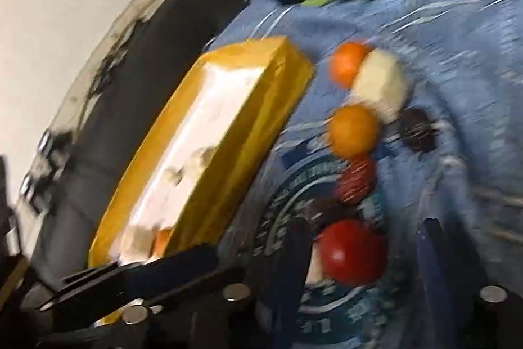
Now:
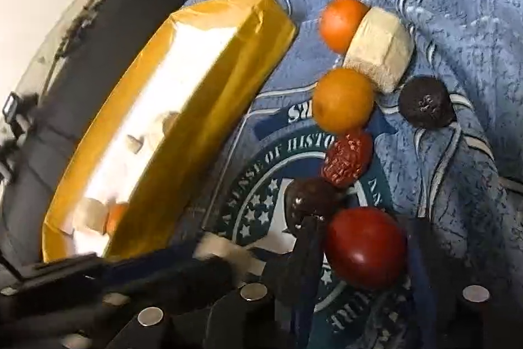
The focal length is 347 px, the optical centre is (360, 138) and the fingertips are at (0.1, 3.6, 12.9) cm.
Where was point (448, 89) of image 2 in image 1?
[432, 117]
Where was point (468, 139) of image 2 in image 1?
[449, 157]
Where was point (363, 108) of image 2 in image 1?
[368, 137]
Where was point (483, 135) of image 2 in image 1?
[462, 153]
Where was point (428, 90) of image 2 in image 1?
[418, 120]
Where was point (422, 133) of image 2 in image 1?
[418, 155]
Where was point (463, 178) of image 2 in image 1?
[446, 191]
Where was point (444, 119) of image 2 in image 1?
[434, 141]
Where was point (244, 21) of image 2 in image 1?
[268, 64]
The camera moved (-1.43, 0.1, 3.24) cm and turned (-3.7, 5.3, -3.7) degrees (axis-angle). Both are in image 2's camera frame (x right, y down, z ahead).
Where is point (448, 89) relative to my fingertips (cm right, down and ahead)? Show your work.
In image 1: (432, 117)
Lens distortion: small
With the camera's turn undone = (432, 117) rotated by (3.7, -5.3, 3.7) degrees = (401, 99)
Disparity in x = 401 − 448 = -47 px
Pixels from centre = 401 − 360 = 41 px
Depth = (focal length × move right − pixels from centre × move ahead) ÷ disparity = (347 × (-1.43) − 41 × 3.24) ÷ (-47) = (-496.21 − 132.84) ÷ (-47) = -629.05 ÷ (-47) = 13.4 cm
Right of the camera = (x − centre x) × depth ÷ focal length = (448 − 360) × 13.4 ÷ 347 = 3.4 cm
Down from the camera = (y − centre y) × depth ÷ focal length = (89 − 138) × 13.4 ÷ 347 = -1.9 cm
From the fingertips = (right, down, depth) − fingertips = (3.4, -1.9, 13.4) − (0.1, 3.6, 12.9) = (3.3, -5.5, 0.5) cm
If I closed now, would that point be between the fingertips? no
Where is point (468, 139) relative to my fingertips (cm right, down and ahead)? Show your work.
In image 1: (449, 157)
Lens distortion: small
With the camera's turn undone = (449, 157) rotated by (3.7, -5.3, 3.7) degrees = (415, 139)
Disparity in x = 415 − 468 = -53 px
Pixels from centre = 415 − 360 = 55 px
Depth = (focal length × move right − pixels from centre × move ahead) ÷ disparity = (347 × (-1.43) − 55 × 3.24) ÷ (-53) = (-496.21 − 178.2) ÷ (-53) = -674.41 ÷ (-53) = 12.7 cm
Right of the camera ≈ 4.1 cm
Down from the camera ≈ 0.0 cm
From the fingertips = (right, down, depth) − fingertips = (4.1, 0.0, 12.7) − (0.1, 3.6, 12.9) = (4.0, -3.6, -0.2) cm
If I closed now, would that point be between the fingertips? no
